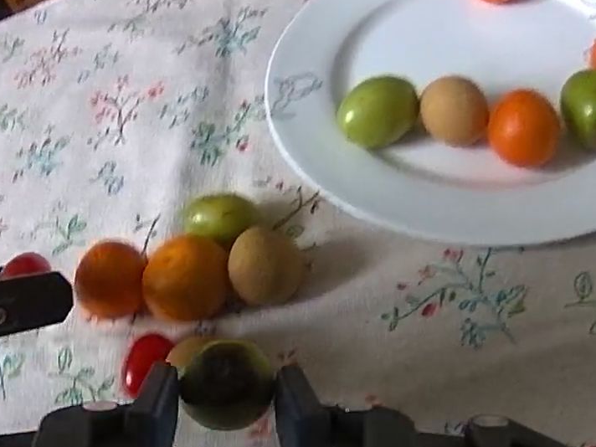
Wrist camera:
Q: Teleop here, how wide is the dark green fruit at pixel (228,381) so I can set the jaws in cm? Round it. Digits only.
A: 2
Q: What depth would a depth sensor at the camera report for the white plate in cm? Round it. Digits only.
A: 30
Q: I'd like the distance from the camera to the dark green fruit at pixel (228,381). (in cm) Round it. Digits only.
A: 14
